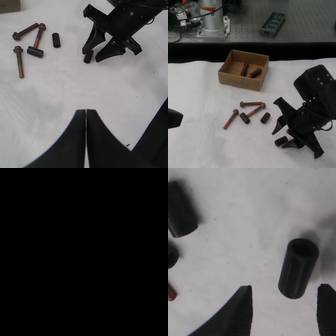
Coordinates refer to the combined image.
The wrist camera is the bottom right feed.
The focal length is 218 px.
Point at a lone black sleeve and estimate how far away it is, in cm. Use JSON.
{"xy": [298, 268], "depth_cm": 11.9}
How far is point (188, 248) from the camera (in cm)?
17.5
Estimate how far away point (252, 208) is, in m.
0.13
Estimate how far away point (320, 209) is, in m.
0.11
